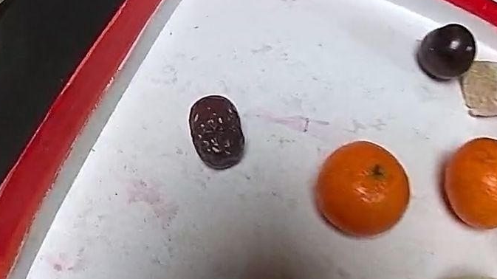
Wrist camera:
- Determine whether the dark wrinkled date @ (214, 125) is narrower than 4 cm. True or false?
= True
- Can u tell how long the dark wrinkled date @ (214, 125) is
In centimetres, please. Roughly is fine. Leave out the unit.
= 3
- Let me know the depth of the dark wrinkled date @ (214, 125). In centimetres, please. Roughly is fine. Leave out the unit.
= 17
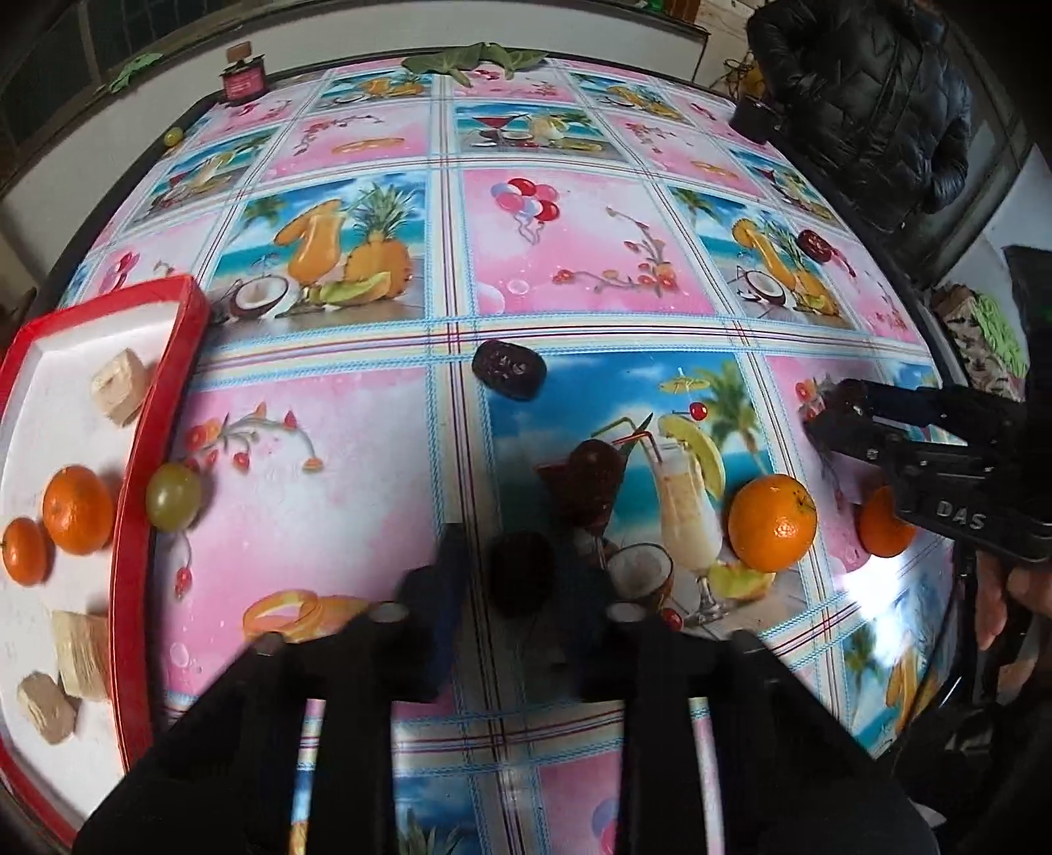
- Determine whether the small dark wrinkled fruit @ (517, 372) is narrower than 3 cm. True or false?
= True
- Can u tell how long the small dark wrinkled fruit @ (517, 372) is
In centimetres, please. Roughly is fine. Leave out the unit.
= 3
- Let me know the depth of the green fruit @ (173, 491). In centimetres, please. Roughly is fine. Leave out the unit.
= 11
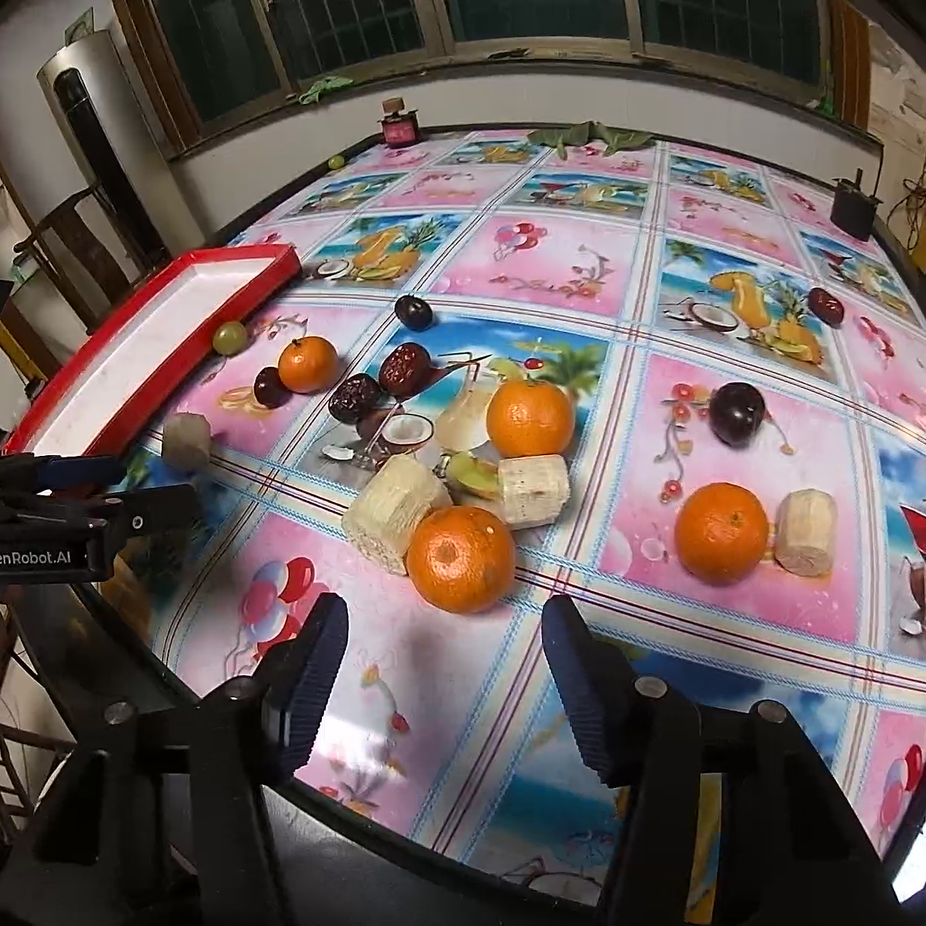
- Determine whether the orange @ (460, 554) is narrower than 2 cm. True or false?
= False
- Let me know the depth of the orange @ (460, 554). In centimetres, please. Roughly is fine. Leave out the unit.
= 14
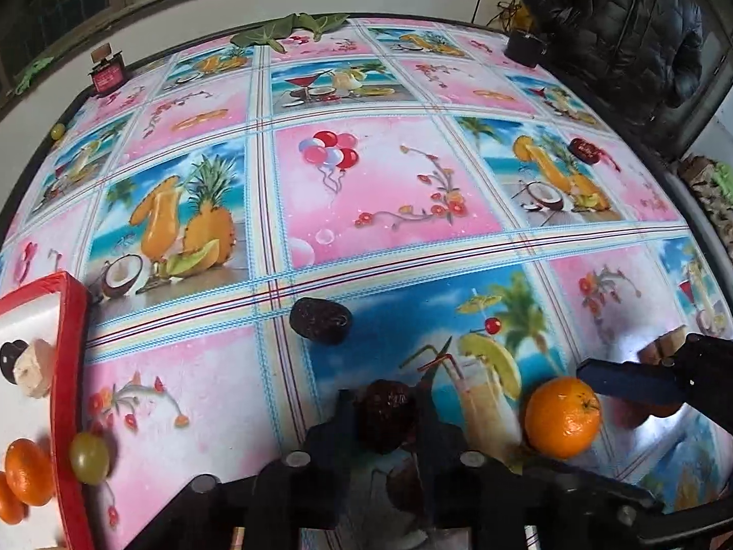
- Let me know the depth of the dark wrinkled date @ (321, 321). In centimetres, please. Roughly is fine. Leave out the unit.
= 13
